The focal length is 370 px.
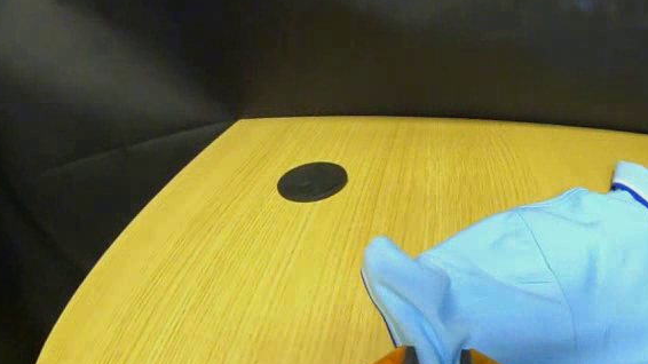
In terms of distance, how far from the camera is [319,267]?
197mm

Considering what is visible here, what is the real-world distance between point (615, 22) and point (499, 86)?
0.143 meters

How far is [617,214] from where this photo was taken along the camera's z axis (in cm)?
18.8

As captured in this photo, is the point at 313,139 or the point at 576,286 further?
the point at 313,139

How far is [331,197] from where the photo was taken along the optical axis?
0.256 metres

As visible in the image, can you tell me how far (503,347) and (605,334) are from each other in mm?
53

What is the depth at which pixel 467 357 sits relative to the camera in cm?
11.3

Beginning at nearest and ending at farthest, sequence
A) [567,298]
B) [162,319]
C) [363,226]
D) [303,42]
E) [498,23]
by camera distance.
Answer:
[567,298] < [162,319] < [363,226] < [498,23] < [303,42]

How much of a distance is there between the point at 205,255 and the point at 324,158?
0.452 feet

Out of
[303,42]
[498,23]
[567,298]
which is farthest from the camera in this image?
[303,42]

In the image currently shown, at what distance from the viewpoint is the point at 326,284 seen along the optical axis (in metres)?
0.185

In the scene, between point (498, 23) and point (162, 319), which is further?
point (498, 23)

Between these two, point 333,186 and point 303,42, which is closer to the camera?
point 333,186

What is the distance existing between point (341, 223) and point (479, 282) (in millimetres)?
95

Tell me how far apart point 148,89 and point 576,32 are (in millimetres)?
454

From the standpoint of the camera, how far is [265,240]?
224 mm

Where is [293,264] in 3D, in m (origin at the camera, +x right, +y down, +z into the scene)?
(-0.019, 0.052, 0.201)

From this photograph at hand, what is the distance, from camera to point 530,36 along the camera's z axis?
27.4cm

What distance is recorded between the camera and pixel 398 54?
0.325 m

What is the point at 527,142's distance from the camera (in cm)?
30.4

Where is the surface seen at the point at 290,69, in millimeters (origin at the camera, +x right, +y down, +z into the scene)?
(-40, -129, 361)

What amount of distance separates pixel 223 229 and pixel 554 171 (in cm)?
26.0

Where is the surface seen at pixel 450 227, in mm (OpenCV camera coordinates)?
(77, 31, 213)
